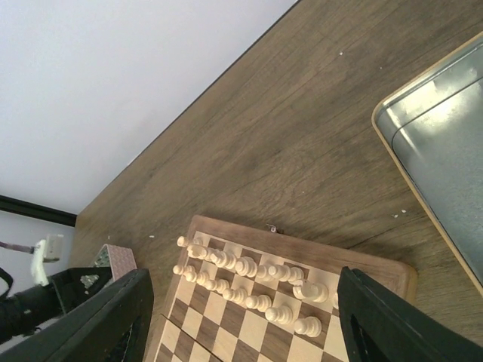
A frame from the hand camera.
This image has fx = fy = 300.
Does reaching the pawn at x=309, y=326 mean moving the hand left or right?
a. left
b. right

b

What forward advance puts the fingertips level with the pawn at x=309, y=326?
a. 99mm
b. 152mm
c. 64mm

a

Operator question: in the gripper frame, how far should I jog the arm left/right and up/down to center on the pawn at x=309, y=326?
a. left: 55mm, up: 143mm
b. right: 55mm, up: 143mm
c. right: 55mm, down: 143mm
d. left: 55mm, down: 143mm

c

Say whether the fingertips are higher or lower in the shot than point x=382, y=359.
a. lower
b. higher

b

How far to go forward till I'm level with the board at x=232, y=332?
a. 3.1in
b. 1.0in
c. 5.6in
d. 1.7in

c

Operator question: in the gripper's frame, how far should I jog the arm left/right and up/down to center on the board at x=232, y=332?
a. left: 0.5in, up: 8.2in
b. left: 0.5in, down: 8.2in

b

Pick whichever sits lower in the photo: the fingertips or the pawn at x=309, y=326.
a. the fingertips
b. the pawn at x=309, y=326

b

